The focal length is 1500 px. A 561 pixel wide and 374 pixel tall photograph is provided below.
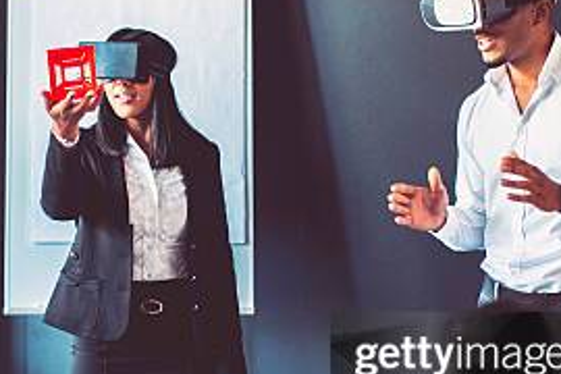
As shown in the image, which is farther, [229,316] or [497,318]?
[229,316]

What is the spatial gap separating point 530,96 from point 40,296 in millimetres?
1668

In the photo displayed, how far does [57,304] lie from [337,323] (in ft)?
3.23

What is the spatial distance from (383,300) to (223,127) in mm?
755

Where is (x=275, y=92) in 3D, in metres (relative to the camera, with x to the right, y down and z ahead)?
(-0.02, -0.31, 4.88)

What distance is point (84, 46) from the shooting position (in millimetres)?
4193

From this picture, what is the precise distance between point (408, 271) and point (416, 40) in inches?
28.6

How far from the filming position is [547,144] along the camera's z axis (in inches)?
163

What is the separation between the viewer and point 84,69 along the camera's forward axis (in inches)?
164

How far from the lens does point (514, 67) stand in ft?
14.2

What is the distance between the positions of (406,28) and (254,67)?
20.1 inches

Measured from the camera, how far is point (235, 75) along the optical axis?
4.70m

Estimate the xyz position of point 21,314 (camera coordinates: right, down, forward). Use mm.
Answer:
(-868, 428, 5000)

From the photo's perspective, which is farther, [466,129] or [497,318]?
[466,129]

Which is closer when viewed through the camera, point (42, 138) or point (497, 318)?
point (497, 318)

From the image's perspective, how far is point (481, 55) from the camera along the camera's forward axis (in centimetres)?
465

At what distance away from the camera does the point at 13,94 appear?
4807 millimetres

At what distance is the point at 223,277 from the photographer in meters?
4.40

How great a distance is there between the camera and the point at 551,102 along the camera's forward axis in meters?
4.16

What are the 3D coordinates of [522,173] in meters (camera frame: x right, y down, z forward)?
(0.57, -0.03, 3.59)

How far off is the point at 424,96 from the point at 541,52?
56cm
